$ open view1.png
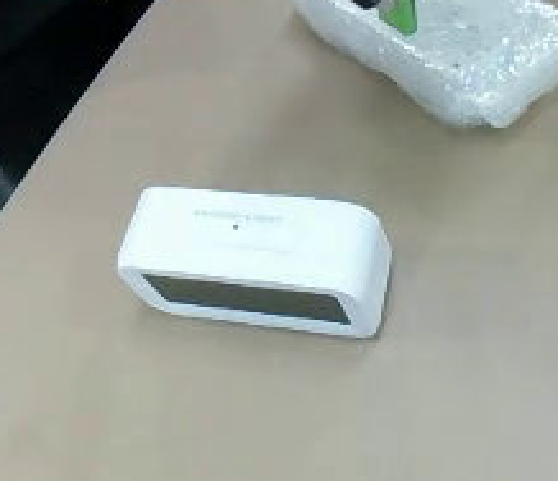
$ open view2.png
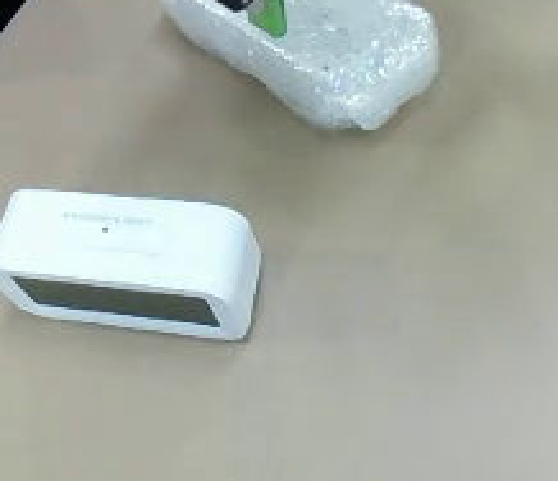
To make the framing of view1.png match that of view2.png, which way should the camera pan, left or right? right
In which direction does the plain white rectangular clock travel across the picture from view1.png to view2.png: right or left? left
